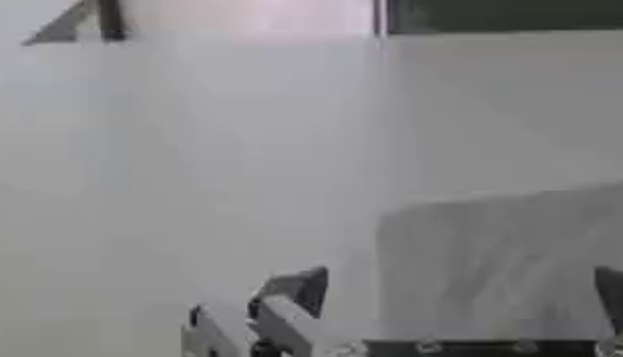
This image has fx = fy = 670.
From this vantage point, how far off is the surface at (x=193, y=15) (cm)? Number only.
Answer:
179.2
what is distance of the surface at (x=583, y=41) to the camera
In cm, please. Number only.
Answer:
57.3
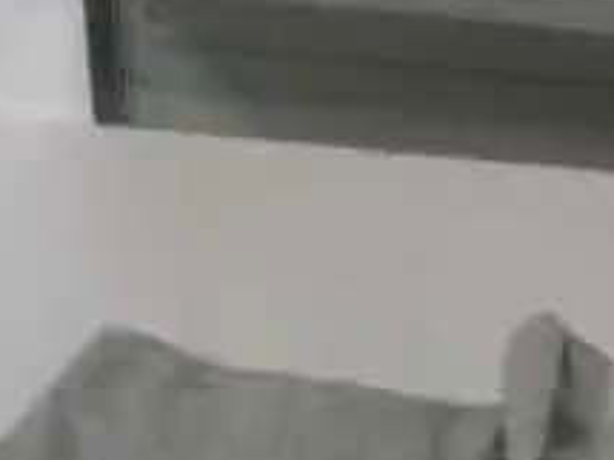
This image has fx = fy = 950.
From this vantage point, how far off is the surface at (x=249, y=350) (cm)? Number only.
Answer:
27.0
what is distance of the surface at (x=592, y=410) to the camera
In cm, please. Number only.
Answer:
24.3
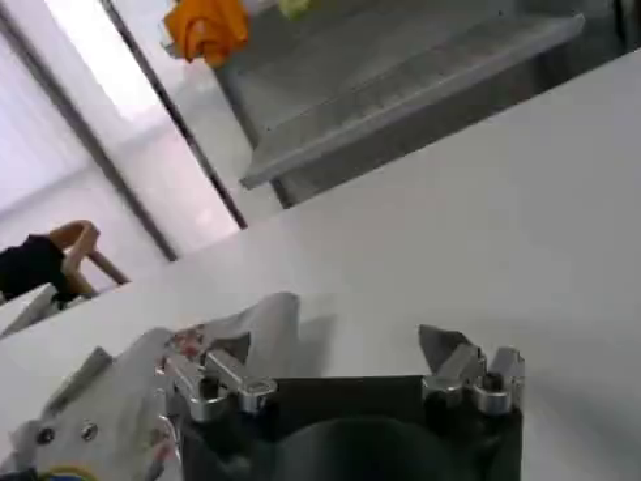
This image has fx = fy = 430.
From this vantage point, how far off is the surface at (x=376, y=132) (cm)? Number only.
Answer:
143.6
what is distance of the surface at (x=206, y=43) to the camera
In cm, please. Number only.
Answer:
101.2
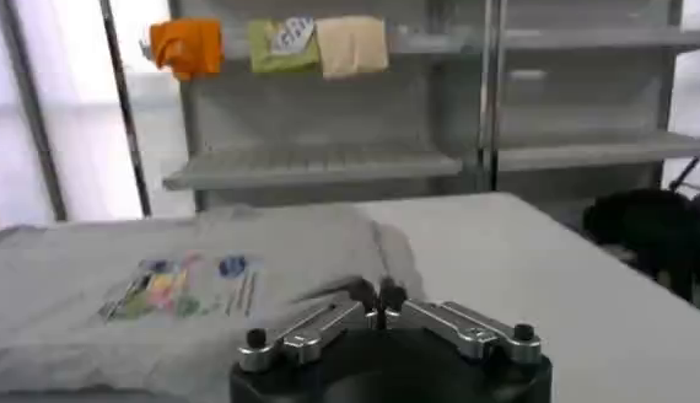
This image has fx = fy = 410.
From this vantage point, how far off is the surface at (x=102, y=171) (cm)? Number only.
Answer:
180.3
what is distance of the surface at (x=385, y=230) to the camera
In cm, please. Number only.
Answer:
56.1
